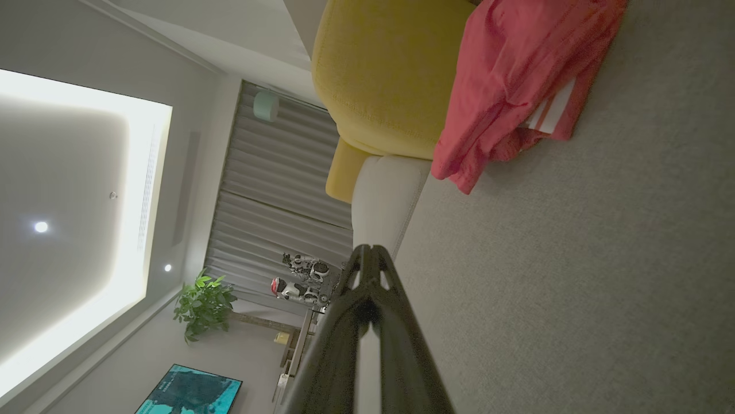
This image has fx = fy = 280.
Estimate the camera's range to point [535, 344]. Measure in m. Around 0.191 metres.
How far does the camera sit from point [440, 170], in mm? Around 263 millimetres.
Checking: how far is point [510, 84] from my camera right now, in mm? Around 197 millimetres.
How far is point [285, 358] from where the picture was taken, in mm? Around 3163 millimetres.
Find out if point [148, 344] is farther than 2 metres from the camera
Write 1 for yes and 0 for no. 1
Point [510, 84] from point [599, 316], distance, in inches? Around 6.3 inches.
